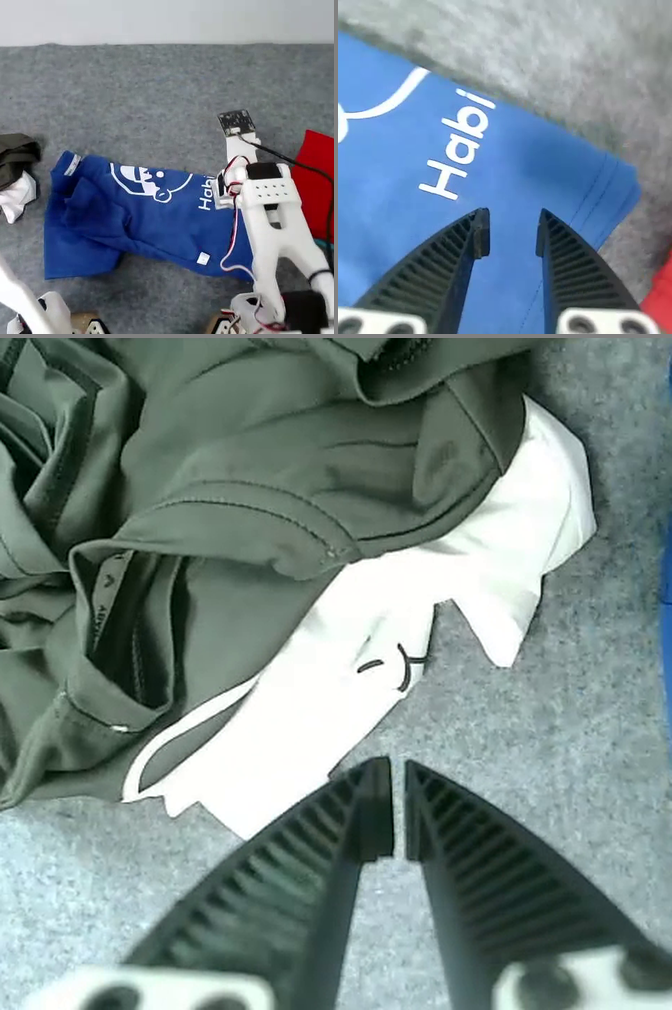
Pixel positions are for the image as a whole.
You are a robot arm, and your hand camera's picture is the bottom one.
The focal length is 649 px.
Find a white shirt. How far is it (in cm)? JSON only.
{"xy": [348, 680], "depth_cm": 22.6}
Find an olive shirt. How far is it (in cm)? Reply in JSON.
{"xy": [232, 507], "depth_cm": 19.2}
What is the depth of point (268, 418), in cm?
19.6
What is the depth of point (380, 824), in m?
0.12
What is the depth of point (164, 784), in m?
0.23
